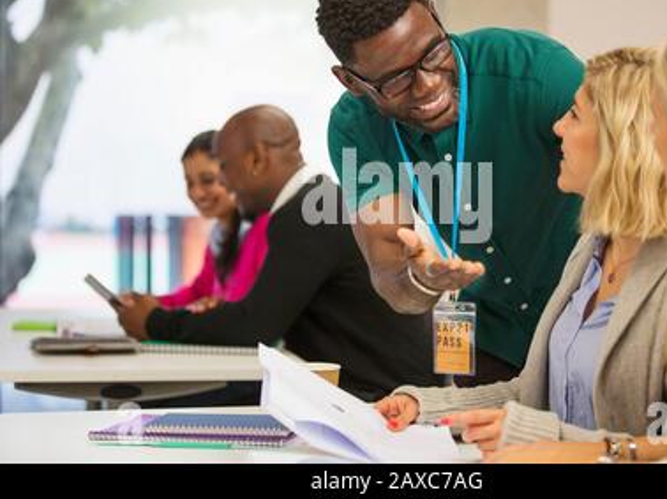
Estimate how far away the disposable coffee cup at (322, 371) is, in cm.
232.4
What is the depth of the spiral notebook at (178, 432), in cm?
188.1
